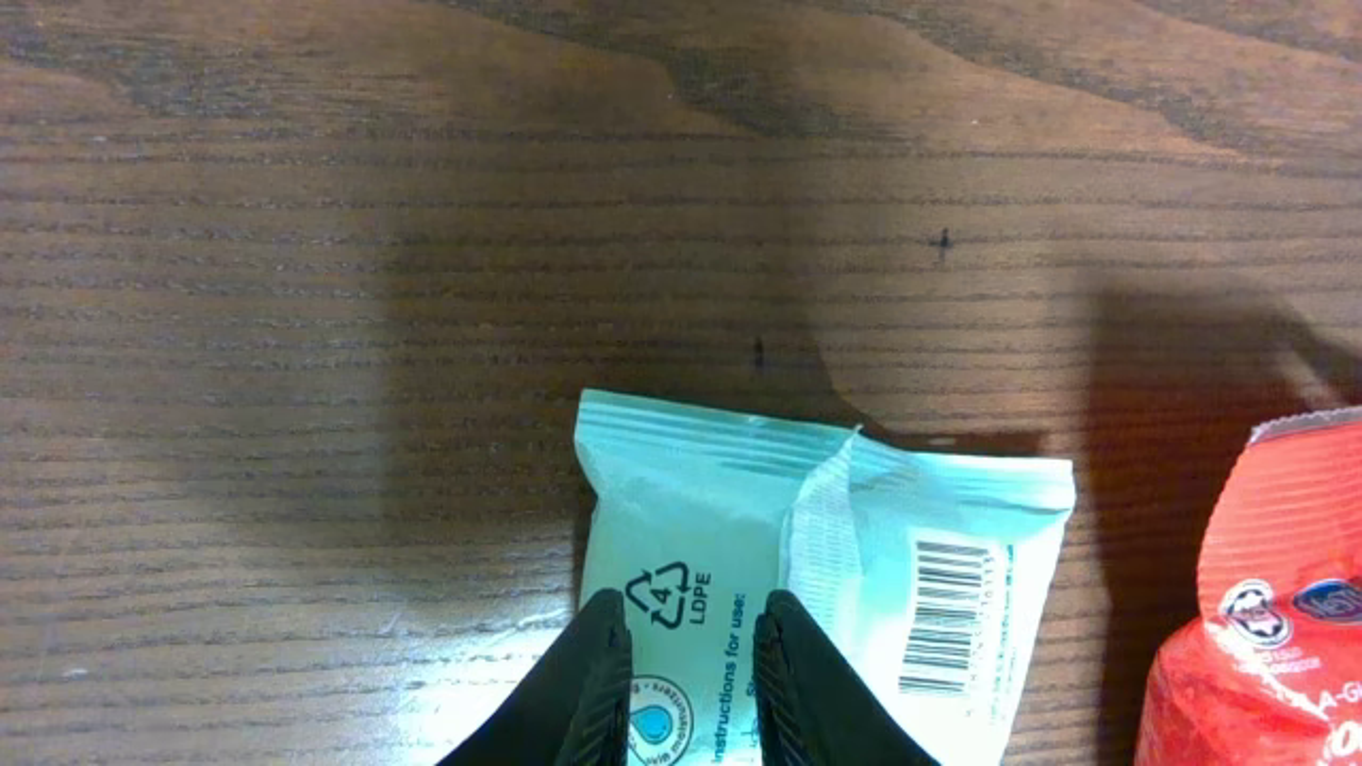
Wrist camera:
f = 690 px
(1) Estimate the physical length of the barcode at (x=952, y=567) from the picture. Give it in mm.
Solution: Roughly 24 mm at its longest.
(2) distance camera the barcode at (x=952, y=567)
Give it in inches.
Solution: 4.3 in from the camera.
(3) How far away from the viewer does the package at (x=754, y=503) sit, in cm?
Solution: It's 10.5 cm away.
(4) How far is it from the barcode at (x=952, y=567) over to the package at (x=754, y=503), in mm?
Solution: approx 34 mm
